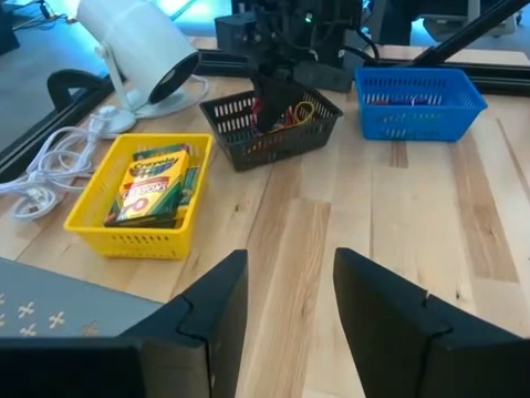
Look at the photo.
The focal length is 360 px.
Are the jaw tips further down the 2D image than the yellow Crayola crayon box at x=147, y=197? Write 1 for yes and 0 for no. 1
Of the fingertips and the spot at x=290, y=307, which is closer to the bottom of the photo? the spot at x=290, y=307
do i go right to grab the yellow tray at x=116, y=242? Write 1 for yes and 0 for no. 0
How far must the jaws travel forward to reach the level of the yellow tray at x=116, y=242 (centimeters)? 20.2cm
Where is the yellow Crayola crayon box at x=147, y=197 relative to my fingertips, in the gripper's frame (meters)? left by 0.126m, down by 0.063m, forward by 0.241m
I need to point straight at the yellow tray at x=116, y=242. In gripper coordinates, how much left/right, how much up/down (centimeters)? left by 14.6cm, down by 9.3cm
